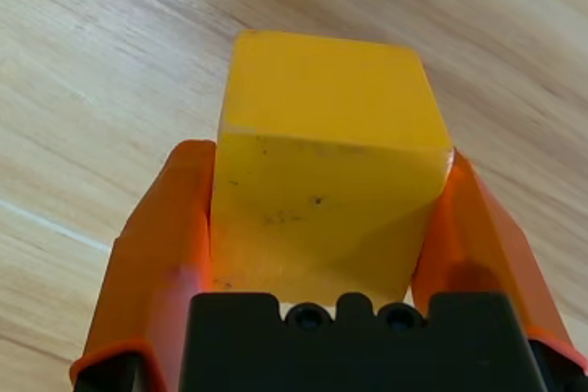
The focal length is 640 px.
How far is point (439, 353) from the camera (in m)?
0.075
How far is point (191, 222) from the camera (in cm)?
11.8
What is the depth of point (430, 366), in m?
0.073
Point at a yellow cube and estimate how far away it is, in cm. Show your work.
Location: (334, 143)
Edge pixels: (217, 159), (442, 185)
Size in the image = √((442 − 217)² + (185 − 159)²) = 226 px
Real size ≈ 4.4 cm
Depth = focal length × real size / size in the image = 640 × 4.4 / 226 = 12.5 cm
